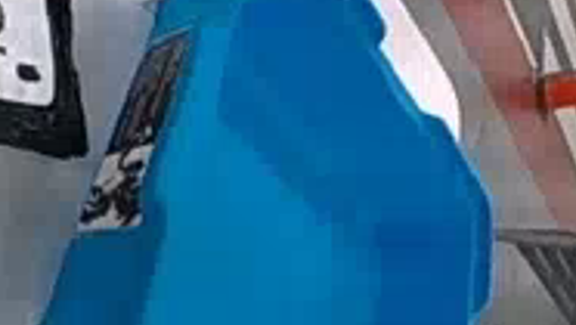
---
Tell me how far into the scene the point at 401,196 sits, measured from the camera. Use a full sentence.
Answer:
The camera sees the point at 401,196 at a depth of 476 mm.
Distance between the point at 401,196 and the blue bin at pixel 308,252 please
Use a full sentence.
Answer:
The actual distance between the point at 401,196 and the blue bin at pixel 308,252 is close to 87 mm.
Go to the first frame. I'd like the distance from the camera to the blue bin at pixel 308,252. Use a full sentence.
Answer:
The depth of the blue bin at pixel 308,252 is 427 mm.
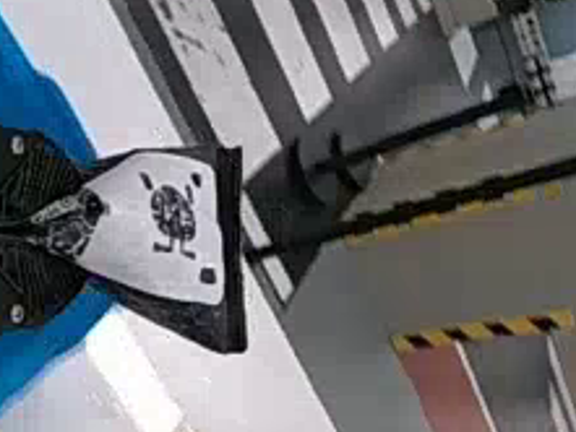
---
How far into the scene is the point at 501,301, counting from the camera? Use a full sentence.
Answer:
Along the camera's viewing axis, the point at 501,301 is 2430 mm out.
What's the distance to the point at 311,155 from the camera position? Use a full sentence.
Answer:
The range from the camera to the point at 311,155 is 2526 mm.
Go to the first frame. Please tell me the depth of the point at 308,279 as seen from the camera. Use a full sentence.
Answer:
The distance from the camera to the point at 308,279 is 424 mm.
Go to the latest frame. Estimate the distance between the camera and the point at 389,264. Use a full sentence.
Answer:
The camera is separated from the point at 389,264 by 2541 mm.
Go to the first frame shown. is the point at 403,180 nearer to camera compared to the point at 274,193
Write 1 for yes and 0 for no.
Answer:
0
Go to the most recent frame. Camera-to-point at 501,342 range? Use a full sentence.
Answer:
The camera sees the point at 501,342 at a depth of 4658 mm.
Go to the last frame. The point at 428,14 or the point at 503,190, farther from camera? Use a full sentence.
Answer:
Comparing the point at 428,14 with the point at 503,190, the object at greater depth is the point at 428,14.
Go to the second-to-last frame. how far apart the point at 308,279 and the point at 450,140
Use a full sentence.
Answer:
The 3D distance between the point at 308,279 and the point at 450,140 comes to 130 mm.
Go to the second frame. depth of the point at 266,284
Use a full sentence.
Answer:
From where the picture was taken, the point at 266,284 is about 1931 mm away.
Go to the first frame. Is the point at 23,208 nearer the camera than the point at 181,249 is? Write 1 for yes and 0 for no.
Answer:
1
